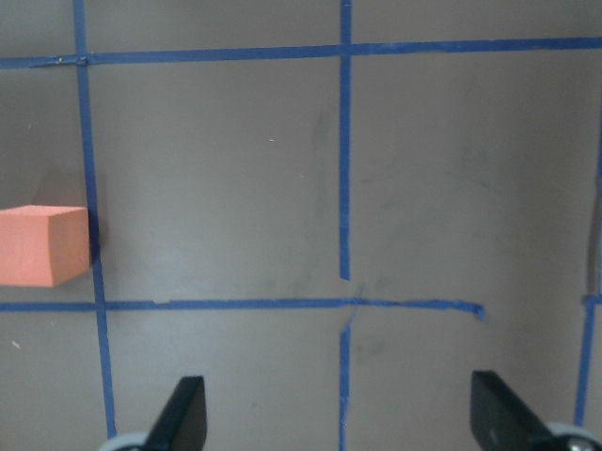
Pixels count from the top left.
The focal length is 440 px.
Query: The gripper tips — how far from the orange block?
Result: The gap between the jaw tips and the orange block is about 31.3cm.
